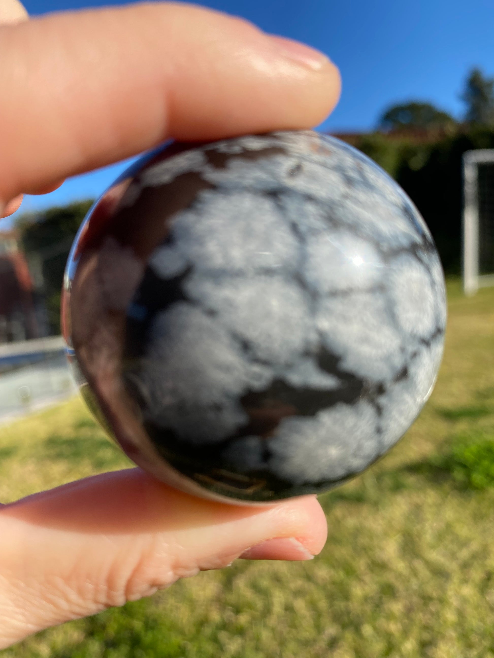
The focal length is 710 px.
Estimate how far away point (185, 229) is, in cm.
10.3
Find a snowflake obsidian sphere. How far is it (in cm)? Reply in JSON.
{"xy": [256, 313], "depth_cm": 10.1}
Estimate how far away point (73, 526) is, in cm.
11.4
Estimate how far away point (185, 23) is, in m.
0.106
